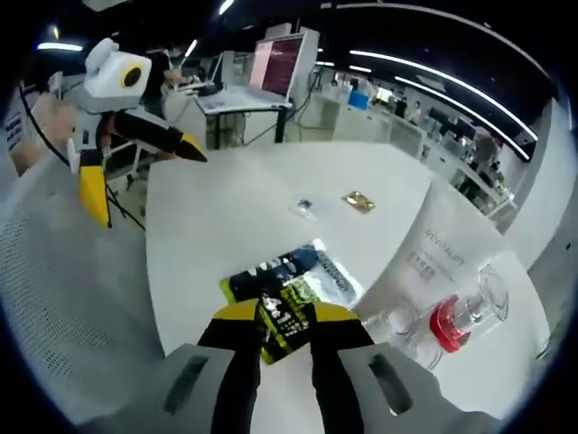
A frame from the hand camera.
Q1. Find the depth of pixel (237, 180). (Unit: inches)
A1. About 15.6 in

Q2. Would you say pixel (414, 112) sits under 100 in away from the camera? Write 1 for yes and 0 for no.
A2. 0

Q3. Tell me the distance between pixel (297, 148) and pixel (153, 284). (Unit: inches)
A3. About 21.3 in

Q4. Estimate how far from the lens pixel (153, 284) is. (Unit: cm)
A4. About 19.3 cm

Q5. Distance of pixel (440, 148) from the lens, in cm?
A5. About 183.9 cm

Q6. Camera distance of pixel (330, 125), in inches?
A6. About 123.0 in

